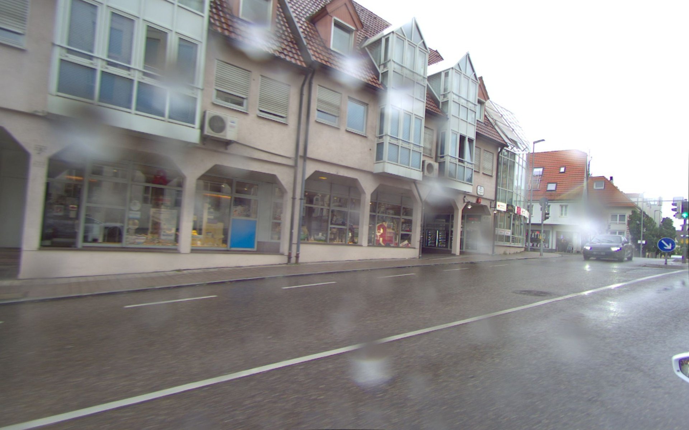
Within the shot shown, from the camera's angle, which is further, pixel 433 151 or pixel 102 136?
pixel 433 151

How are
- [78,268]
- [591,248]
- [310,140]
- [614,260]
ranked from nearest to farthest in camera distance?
1. [78,268]
2. [310,140]
3. [614,260]
4. [591,248]

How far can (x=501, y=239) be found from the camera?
21630 mm

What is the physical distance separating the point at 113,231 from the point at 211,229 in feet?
12.3

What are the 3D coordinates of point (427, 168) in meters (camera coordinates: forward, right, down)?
(16.09, 3.67, -2.16)

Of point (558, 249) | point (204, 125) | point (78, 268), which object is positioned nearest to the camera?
point (78, 268)

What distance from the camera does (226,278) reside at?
10626mm

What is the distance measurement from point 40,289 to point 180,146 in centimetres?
452

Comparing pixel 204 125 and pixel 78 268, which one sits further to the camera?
pixel 204 125

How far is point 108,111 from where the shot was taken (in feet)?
26.6

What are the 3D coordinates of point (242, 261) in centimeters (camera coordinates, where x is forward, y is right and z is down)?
(1100, -327, 133)

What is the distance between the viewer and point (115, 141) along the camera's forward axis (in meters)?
8.83

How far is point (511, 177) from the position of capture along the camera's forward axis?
22327mm

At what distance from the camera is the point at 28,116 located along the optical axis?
25.6ft

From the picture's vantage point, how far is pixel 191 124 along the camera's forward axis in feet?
30.5

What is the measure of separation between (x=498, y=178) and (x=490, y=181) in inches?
55.0

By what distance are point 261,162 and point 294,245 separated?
2.91 meters

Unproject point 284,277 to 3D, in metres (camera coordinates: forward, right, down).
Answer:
(11.84, -2.12, 1.92)

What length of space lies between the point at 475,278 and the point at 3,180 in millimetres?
13534

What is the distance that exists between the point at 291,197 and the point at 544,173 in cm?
4139

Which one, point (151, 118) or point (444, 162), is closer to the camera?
point (151, 118)

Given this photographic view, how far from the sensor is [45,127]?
314 inches

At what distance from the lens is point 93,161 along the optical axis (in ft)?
40.5
